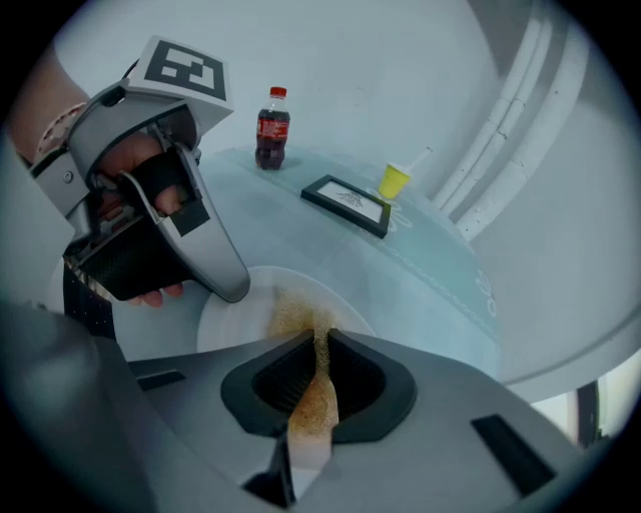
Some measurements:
* **the spot at pixel column 284, row 354 vs the spot at pixel column 356, row 324 closest:** spot at pixel column 284, row 354
* **the spot at pixel column 408, row 129 farther than the spot at pixel column 236, row 160 by (metres):** 0.244
* **the spot at pixel column 323, row 379 depth (from camera) (metres):** 0.096
* **the spot at pixel column 240, row 237 z-depth (metres):** 0.162
* **camera range to the spot at pixel column 209, row 338 (metres):** 0.084
* **the spot at pixel column 236, row 160 ↔ the spot at pixel column 209, row 338 distance (metres):** 0.361
